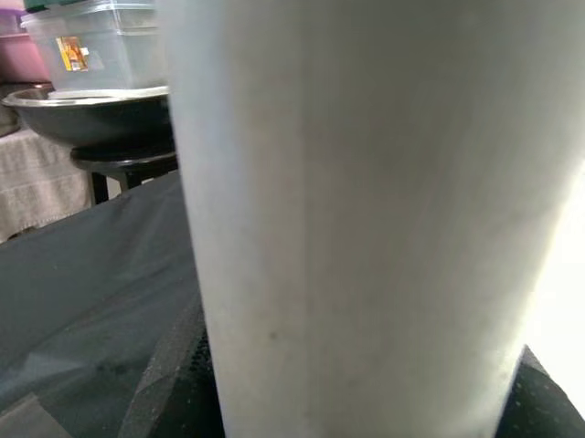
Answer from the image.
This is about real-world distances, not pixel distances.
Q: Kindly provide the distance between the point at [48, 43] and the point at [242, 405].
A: Straight line: 76.9 centimeters.
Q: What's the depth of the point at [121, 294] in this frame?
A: Its depth is about 25.4 centimeters.
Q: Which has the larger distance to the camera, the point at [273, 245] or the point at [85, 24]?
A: The point at [85, 24] sits farther back.
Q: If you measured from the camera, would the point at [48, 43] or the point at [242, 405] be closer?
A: The point at [242, 405] sits closer.
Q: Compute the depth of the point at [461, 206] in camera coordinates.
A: I'd estimate 4.4 centimeters.
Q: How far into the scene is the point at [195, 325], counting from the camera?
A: Close to 7.0 centimeters.
